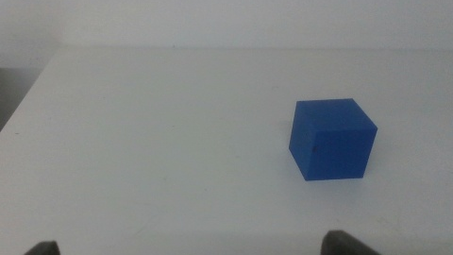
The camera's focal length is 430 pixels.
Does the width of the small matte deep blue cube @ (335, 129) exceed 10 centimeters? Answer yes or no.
no
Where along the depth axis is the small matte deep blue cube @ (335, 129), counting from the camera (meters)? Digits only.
0.336
